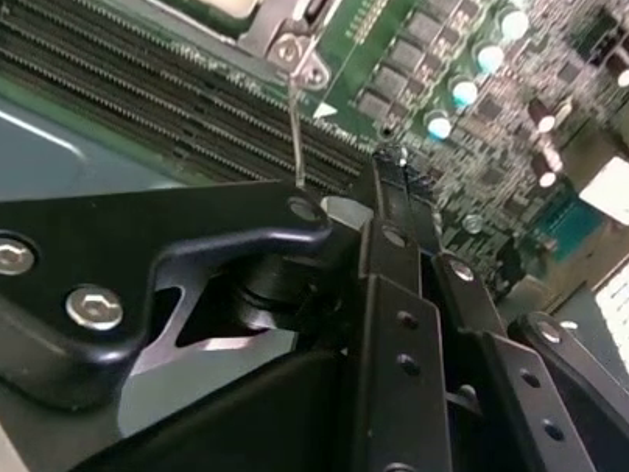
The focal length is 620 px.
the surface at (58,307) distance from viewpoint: 7.0 centimeters.
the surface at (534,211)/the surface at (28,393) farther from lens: The surface at (534,211).
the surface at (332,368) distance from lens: 8.5 centimeters.
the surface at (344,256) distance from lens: 11.5 centimeters.
